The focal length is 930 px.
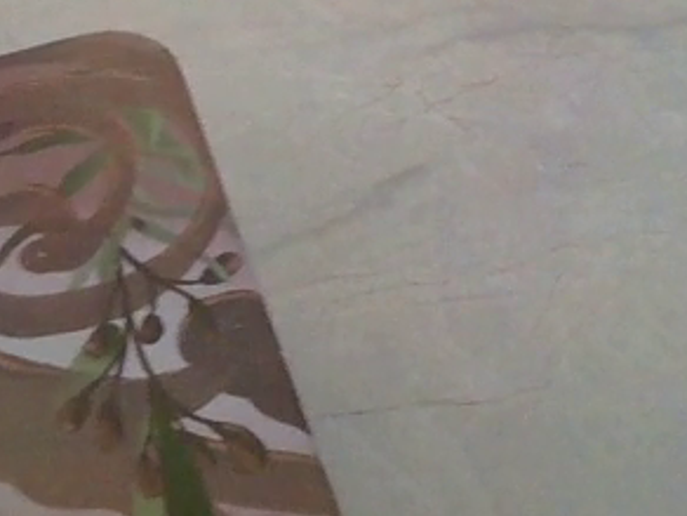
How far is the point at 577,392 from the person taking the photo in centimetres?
20.5

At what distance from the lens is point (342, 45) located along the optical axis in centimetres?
28.0

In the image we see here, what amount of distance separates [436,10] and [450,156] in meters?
0.06

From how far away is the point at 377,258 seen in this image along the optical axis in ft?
0.75

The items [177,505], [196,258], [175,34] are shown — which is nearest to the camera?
[177,505]

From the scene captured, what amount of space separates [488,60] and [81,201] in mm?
171

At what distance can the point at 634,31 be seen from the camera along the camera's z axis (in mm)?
278

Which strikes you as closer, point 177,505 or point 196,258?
point 177,505

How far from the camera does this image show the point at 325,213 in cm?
23.9

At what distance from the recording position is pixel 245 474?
4.11 inches

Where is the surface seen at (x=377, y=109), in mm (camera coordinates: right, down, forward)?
(10, -42, 262)

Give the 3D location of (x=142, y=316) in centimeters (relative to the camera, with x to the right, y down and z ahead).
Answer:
(-2.6, 0.7, 11.8)

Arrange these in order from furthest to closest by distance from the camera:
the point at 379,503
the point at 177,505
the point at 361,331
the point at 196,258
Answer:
1. the point at 361,331
2. the point at 379,503
3. the point at 196,258
4. the point at 177,505

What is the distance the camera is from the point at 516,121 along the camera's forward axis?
25.7cm

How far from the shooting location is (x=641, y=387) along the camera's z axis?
20.5cm

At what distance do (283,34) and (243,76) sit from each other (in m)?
0.02

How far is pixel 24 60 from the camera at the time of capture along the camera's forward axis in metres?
0.15

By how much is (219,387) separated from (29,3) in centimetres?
23.5

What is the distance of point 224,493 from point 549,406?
0.12 metres

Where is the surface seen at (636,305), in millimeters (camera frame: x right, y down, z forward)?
(67, 10, 218)

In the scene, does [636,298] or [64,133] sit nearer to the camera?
[64,133]

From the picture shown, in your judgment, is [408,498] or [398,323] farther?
[398,323]
